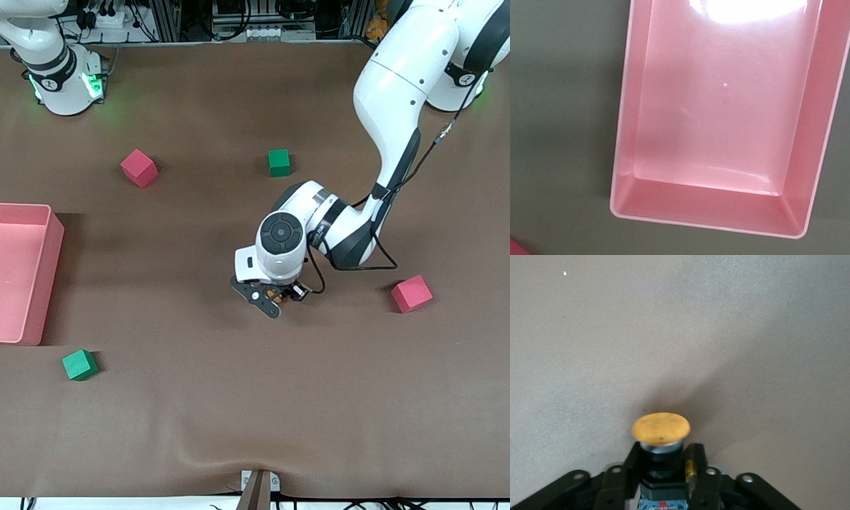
Query: Are the camera and the point at (713, 189) separated by more than 400 millimetres? Reply YES or NO.
Result: YES
Query: does the camera sit more than 260 millimetres from the point at (805, 27)
Reply YES or NO.
Result: YES
Query: The point at (848, 197) and the point at (805, 27): distance? I need it in mm.
Result: 258 millimetres
Query: From this vantage point, how far off is the point at (805, 72)? I need it in mm.
Result: 523 millimetres
Query: Camera distance of the point at (738, 109)? I need it in mm.
Result: 542 millimetres
Query: What distance separates the point at (553, 30) from the point at (819, 7)? I need it in mm.
Result: 348 millimetres
